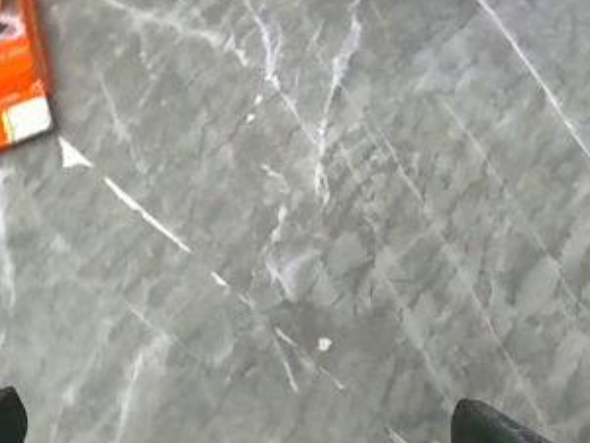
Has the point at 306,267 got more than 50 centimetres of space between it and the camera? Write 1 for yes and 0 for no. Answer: 0
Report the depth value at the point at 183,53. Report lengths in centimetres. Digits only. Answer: 40.3
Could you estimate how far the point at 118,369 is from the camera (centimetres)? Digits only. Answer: 32.5
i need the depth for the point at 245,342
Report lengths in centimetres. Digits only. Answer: 32.2
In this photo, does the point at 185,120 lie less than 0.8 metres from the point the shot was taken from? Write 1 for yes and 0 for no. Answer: 1
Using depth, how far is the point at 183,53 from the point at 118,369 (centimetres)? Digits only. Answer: 16.8
